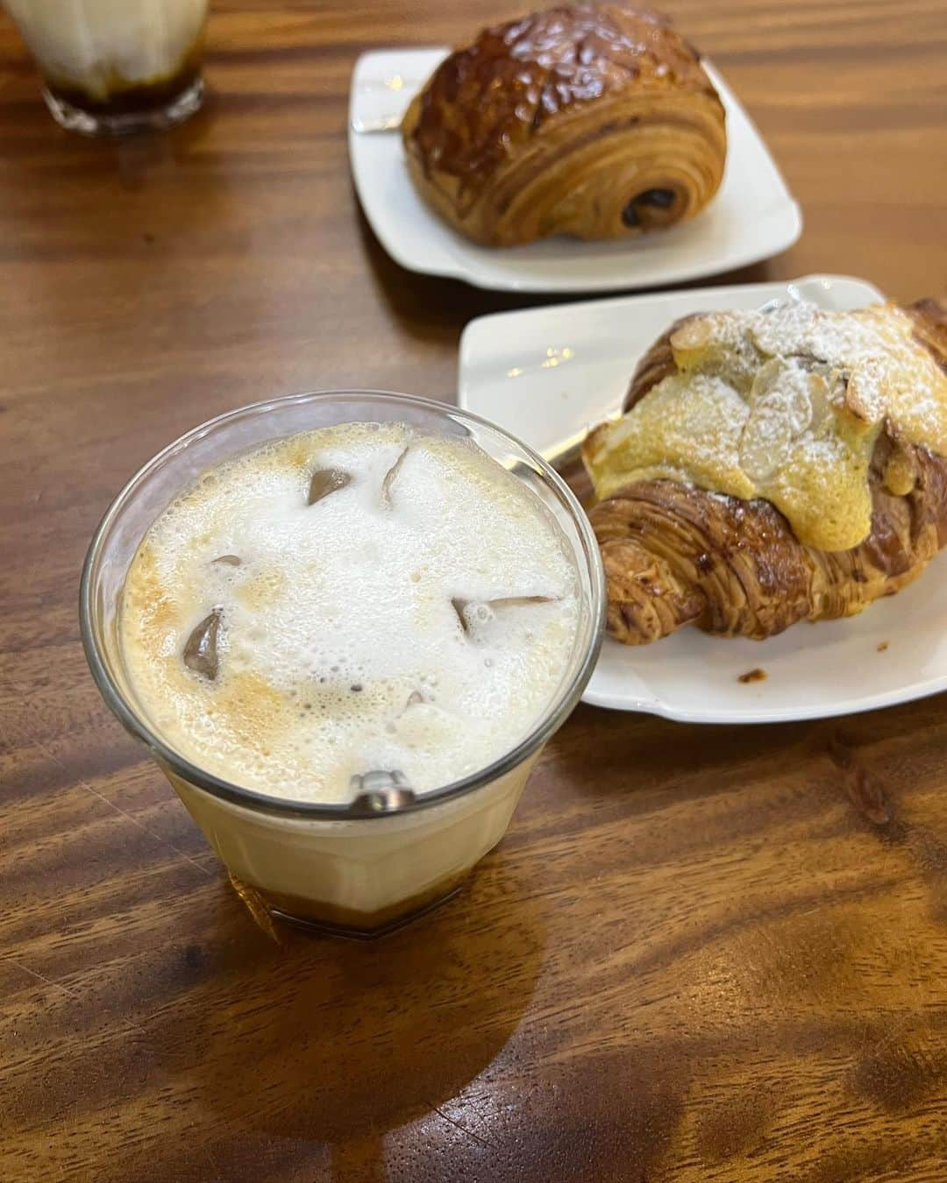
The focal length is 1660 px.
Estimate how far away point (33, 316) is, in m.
0.477
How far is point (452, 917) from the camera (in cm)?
34.9
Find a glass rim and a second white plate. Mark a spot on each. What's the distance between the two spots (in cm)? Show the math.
Glass rim: at (338, 808), depth ≈ 27.7 cm
Second white plate: at (561, 260), depth ≈ 49.9 cm
Difference across the image ≈ 14.4 cm
Depth difference = 49.9 - 27.7 = 22.2 cm
Distance = √(difference across the image² + depth difference²) = √(14.4² + 22.2²) = 26.5 cm
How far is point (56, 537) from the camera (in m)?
0.413
